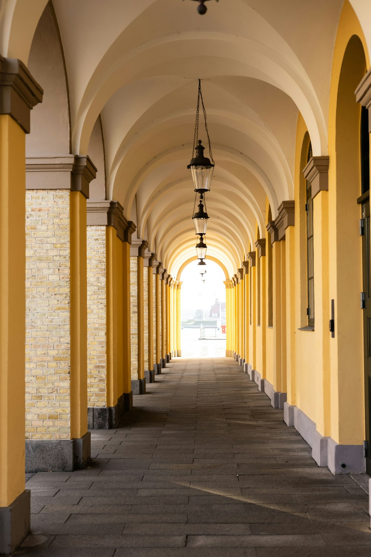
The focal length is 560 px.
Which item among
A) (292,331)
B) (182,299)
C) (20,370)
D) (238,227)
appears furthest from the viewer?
(182,299)

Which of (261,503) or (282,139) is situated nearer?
(261,503)

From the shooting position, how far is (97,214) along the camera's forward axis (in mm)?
9375

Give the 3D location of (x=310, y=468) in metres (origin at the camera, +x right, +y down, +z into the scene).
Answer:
(1.42, 2.16, 6.39)

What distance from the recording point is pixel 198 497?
539 cm

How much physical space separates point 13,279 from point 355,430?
397 centimetres

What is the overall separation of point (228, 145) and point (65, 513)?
882 cm

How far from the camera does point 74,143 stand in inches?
271

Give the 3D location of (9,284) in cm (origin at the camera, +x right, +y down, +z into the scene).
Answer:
(-134, 5, 426)

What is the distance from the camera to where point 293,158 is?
9531 mm

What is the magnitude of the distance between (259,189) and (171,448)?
814 cm

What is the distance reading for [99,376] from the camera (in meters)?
9.12

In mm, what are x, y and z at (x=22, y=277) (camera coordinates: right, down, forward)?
(-1335, -8, 4594)

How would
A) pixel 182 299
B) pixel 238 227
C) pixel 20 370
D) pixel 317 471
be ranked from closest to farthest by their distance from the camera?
1. pixel 20 370
2. pixel 317 471
3. pixel 238 227
4. pixel 182 299

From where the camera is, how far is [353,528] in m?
4.49

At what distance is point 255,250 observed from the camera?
16.3 m

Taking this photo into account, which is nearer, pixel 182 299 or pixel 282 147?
pixel 282 147

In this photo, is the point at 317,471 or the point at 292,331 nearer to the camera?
the point at 317,471

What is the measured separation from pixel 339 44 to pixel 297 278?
3.68m

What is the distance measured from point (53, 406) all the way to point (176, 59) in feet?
16.8

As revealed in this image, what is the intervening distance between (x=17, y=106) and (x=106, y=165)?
16.6 feet

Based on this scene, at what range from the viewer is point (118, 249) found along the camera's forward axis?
10.7 meters

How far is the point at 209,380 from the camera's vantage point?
1670 centimetres
